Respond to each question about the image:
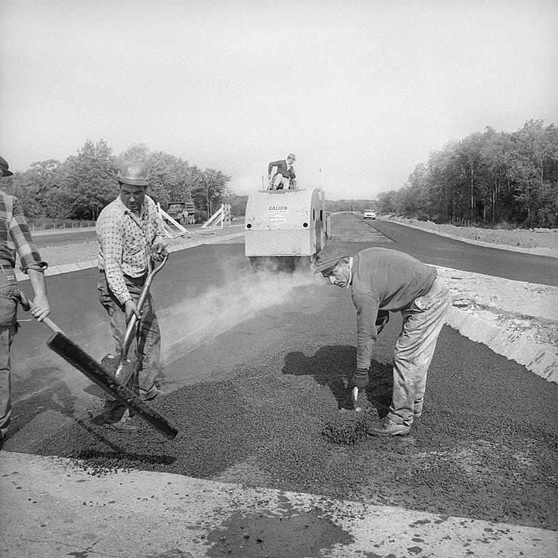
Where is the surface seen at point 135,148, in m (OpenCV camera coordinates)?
(-14.35, -13.09, 55.31)

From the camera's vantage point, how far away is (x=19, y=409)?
4.60 meters

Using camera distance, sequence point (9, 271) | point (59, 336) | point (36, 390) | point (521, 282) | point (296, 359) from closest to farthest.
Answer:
point (59, 336), point (9, 271), point (36, 390), point (296, 359), point (521, 282)

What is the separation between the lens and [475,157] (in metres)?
43.4

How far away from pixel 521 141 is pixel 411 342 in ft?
139

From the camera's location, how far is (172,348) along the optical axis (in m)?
6.66

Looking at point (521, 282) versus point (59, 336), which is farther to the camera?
point (521, 282)

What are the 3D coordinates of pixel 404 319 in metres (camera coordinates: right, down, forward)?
(0.97, 0.31, 4.28)

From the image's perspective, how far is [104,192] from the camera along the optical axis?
44812mm

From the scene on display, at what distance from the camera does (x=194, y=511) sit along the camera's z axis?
3033mm

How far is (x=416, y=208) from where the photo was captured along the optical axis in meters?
67.7

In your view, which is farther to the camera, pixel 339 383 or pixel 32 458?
pixel 339 383

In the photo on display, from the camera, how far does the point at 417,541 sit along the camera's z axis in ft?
9.06

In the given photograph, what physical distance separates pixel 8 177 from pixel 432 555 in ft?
12.0

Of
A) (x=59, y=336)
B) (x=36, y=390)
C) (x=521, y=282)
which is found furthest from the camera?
(x=521, y=282)

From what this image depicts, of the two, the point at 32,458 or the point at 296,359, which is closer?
the point at 32,458

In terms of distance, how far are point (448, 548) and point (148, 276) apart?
2.79m

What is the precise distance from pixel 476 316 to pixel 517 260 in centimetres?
1171

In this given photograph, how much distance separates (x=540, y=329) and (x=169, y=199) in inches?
2139

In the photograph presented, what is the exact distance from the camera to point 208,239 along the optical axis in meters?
27.3

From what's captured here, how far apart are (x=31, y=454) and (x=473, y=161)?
44160mm

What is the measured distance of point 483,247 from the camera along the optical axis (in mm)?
23859

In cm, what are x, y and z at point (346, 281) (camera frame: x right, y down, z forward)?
(48, 2, 391)
